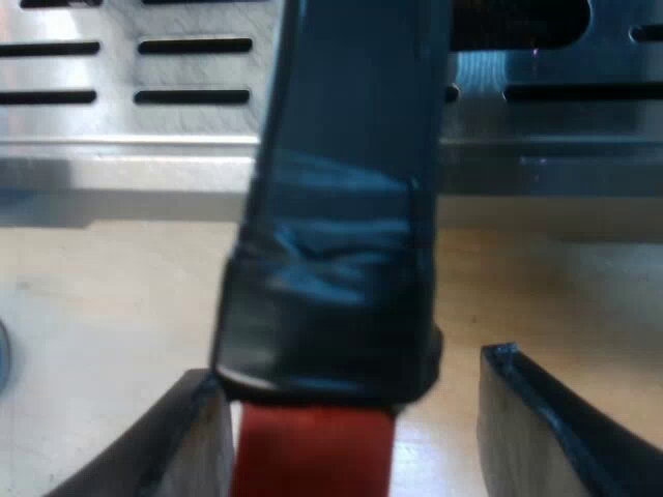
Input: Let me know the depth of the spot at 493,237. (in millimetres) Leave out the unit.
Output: 230
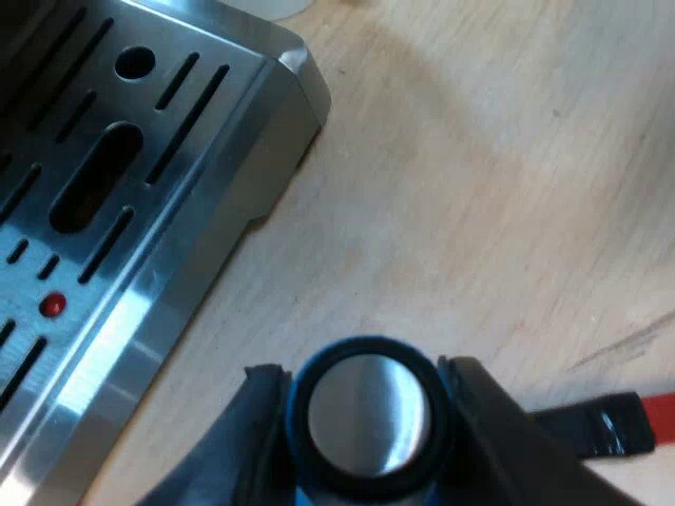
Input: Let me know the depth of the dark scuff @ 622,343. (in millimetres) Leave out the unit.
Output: 296
